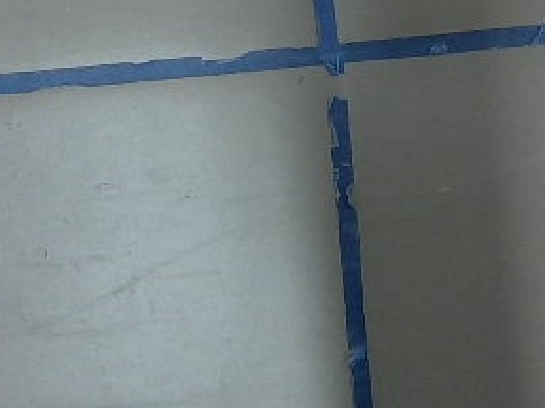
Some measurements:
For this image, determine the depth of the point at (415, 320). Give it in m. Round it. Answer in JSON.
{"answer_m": 0.46}
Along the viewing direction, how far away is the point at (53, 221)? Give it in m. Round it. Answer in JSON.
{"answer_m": 0.45}
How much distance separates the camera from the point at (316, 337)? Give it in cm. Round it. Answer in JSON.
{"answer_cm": 47}
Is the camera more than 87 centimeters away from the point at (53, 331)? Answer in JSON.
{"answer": false}
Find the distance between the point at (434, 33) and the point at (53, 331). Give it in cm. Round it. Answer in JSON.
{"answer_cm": 25}
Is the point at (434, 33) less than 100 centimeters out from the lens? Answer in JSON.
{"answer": true}
